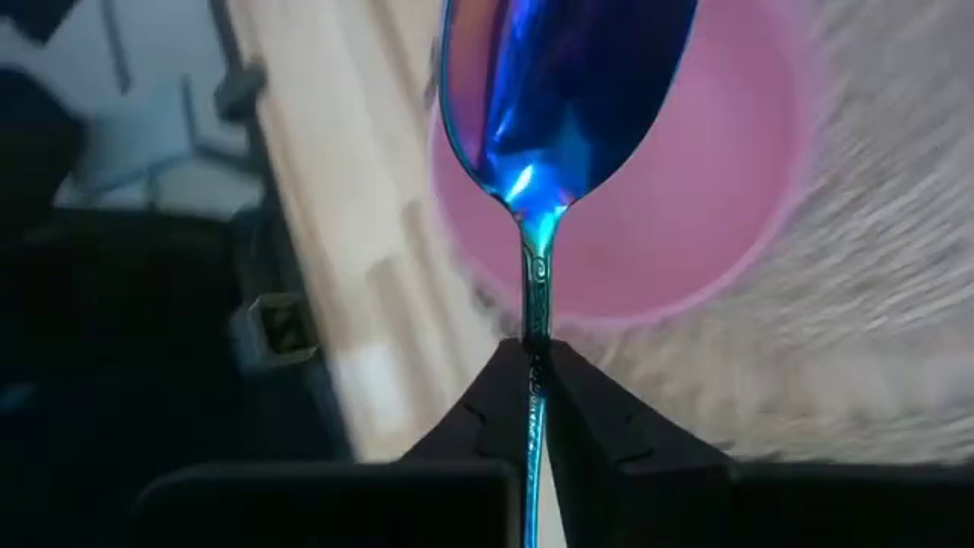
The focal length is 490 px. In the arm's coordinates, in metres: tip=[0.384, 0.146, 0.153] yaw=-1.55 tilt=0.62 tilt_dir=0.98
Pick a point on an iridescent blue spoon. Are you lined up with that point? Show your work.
Iridescent blue spoon: pixel (556, 90)
Spot straight below the gripper: (632, 324)
Offset right in the picture ≈ 0.009 m (as if seen from straight overhead; perspective puts the point's pixel left of the landing spot)
Offset up in the picture ≈ 0.055 m
Picture right, in the arm's axes = (cos(yaw), sin(yaw)) = (cos(-1.55), sin(-1.55)) = (0.021, -1.000)
Picture up, in the arm's axes = (-sin(yaw), cos(yaw)) = (1.000, 0.021)
Move = offset right × picture right + offset up × picture up = 0.009 × (0.021, -1.000) + 0.055 × (1.000, 0.021) = (0.055, -0.008) m
Target = tip + move = (0.384, 0.146) + (0.055, -0.008) = (0.439, 0.138) m
Distance to move = √(0.055² + (-0.008)²) = 0.056 m
Lined up (within 0.02 m)? 0.056 ≥ 0.02, so no
